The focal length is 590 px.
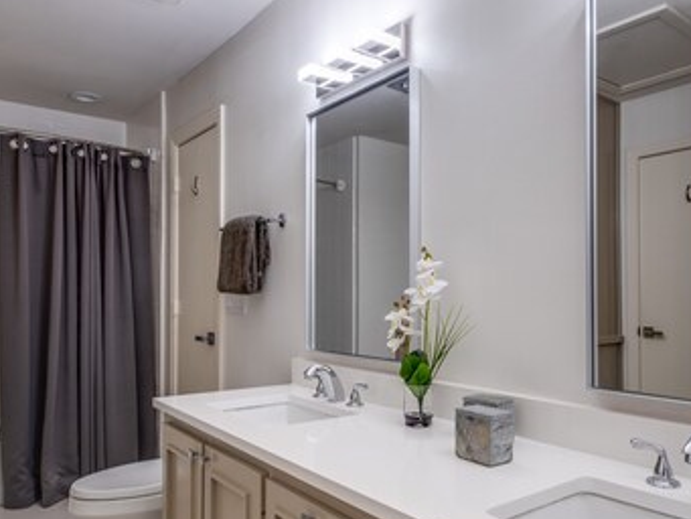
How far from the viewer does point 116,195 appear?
3.70m

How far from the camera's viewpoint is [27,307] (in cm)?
336

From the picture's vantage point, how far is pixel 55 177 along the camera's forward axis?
11.5 feet

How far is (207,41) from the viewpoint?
9.78ft

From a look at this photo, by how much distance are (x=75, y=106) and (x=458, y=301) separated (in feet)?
11.3

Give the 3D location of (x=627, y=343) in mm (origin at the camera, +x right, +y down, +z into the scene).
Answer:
(589, 176, 1172)

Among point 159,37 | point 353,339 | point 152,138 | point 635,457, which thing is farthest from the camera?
point 152,138

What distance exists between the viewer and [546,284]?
4.44ft

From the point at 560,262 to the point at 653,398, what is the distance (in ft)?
1.19

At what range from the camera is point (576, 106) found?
51.7 inches

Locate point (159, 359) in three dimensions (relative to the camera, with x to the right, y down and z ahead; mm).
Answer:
(-1156, 639, 3735)

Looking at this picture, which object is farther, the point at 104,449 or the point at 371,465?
the point at 104,449

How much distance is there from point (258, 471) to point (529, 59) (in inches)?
46.1

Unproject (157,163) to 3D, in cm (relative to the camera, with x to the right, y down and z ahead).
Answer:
(-118, -60, 385)

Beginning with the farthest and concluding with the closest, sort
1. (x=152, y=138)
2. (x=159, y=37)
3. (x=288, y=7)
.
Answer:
1. (x=152, y=138)
2. (x=159, y=37)
3. (x=288, y=7)

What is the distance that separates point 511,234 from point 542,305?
200 mm

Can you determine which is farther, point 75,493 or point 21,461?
point 21,461

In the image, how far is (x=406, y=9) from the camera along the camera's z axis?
1857mm

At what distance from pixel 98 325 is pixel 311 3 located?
224cm

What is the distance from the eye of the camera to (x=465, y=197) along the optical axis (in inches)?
62.8

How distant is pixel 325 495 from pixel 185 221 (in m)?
2.57

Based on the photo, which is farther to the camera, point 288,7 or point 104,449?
point 104,449

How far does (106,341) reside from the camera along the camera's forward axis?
3548 mm
